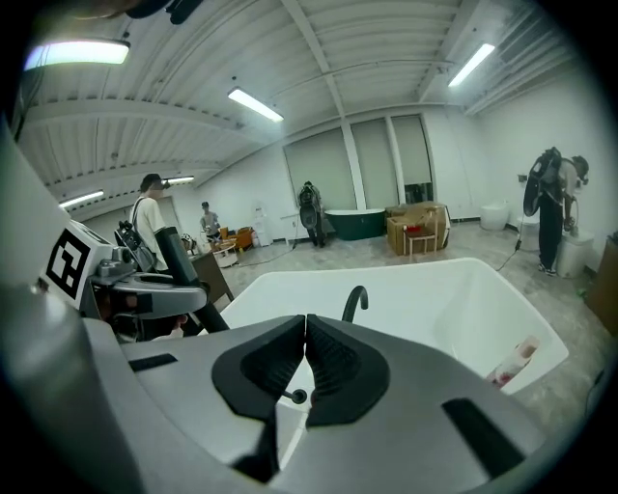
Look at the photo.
spout (x, y): [353, 300]
depth to the surface at [226, 263]: 10.2 feet
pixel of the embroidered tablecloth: not in the image
